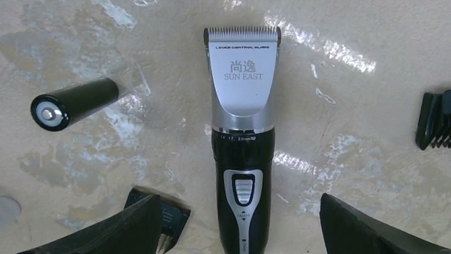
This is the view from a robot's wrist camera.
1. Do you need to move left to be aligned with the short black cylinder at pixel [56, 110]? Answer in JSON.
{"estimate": true}
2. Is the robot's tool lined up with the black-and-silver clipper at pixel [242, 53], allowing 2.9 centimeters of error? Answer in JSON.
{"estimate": false}
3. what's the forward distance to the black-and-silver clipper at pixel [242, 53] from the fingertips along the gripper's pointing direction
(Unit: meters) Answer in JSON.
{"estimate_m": 0.07}
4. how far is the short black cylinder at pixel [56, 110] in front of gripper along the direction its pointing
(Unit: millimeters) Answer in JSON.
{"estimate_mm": 26}
